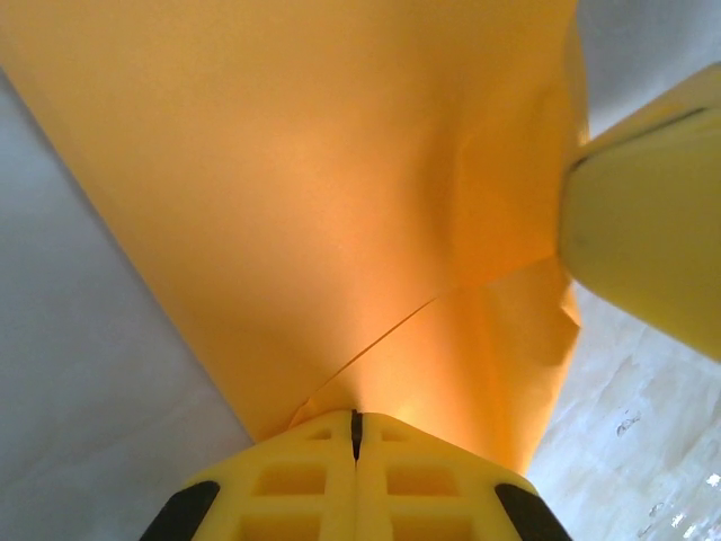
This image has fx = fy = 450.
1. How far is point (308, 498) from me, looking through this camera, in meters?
0.060 meters, roughly.
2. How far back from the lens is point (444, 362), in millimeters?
Around 104 millimeters.
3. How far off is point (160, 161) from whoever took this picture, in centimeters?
Its depth is about 6.4 centimeters.
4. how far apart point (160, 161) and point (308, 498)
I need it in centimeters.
Roughly 5.2 centimeters in a straight line.
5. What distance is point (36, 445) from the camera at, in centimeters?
Approximately 6.6 centimeters.
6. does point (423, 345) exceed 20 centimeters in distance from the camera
No
